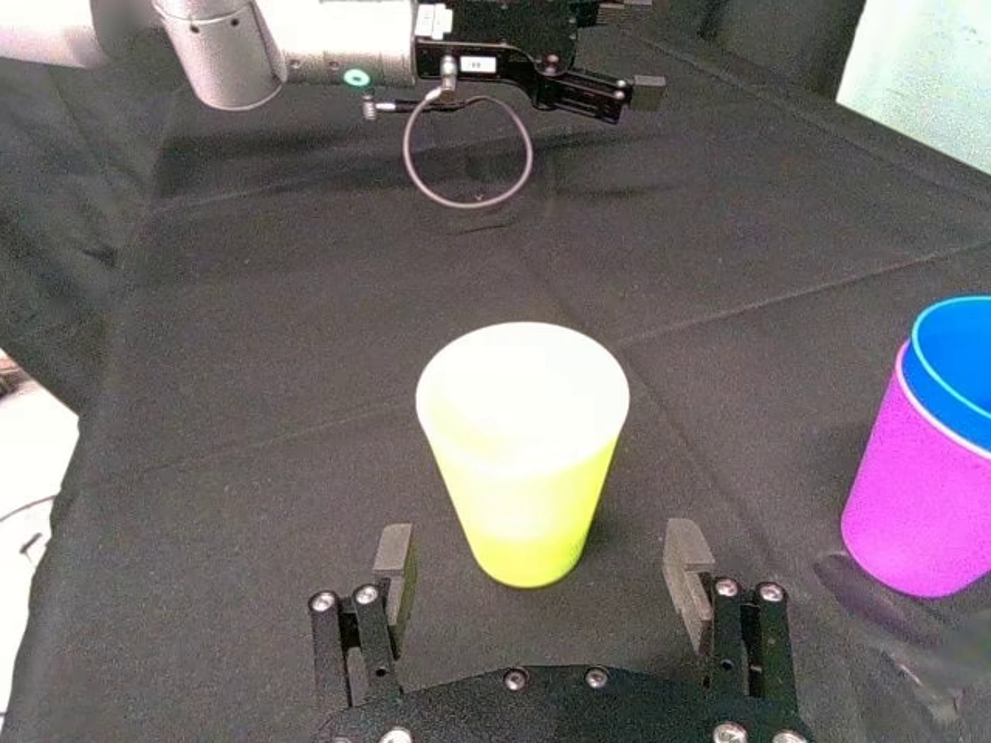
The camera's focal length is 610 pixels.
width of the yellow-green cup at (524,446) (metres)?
Around 0.058 m.
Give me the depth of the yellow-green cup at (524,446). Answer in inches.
Around 8.4 in.
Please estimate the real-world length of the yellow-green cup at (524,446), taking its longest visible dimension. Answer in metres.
Around 0.082 m.
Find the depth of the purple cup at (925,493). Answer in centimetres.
Around 18.2 cm.
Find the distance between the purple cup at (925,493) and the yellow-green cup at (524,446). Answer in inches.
Around 4.9 in.
